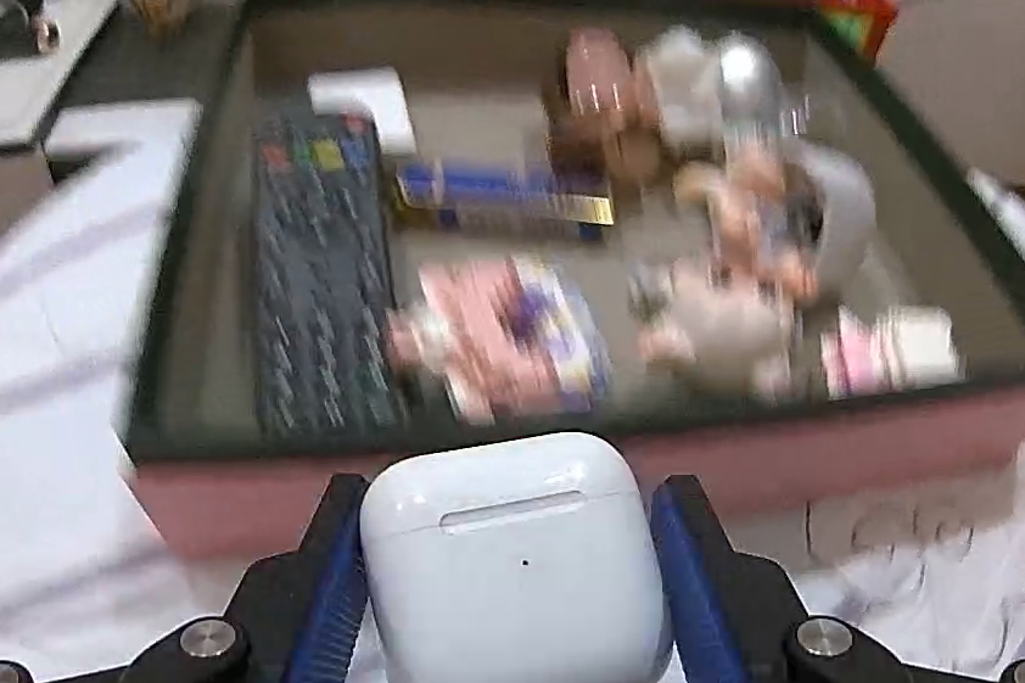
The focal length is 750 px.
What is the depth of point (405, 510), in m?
0.101
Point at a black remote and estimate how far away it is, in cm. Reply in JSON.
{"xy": [319, 201], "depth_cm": 23.8}
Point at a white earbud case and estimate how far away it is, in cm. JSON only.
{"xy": [509, 558], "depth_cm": 10.0}
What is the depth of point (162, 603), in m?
0.172
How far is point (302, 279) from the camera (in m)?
0.221
